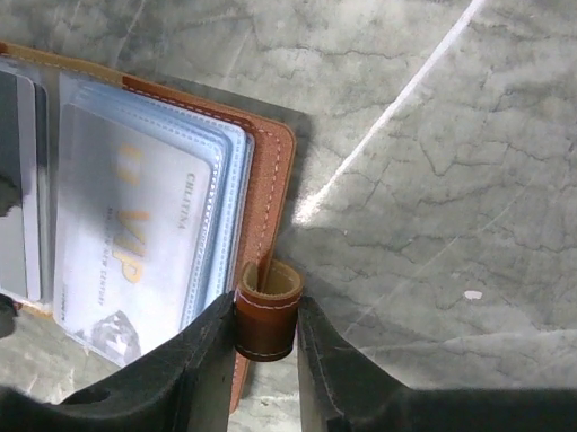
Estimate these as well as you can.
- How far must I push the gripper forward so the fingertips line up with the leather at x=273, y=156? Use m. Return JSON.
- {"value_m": 0.023}
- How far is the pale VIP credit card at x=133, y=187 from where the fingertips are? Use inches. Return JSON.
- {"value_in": 2.1}
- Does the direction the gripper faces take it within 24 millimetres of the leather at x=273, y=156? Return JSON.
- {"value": false}
